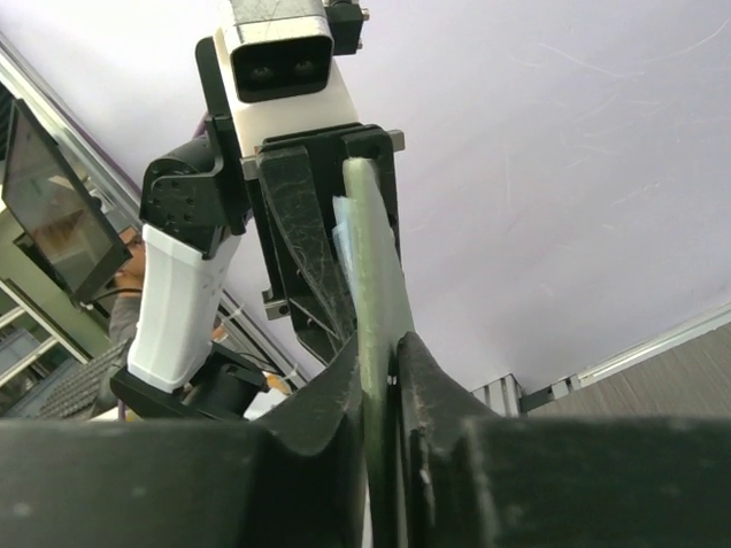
**depth from camera for point x=293, y=256
Report lengths in mm.**
223 millimetres.

**Please tell me the depth of point x=726, y=352 as seen from the camera. Report lengths in mm.**
549 millimetres.

**Please report the distance between the lens and point x=46, y=241. Report lengths in mm.**
743 millimetres.

**Can you tell how far point x=418, y=418 is from the camera (mm)?**
82 millimetres.

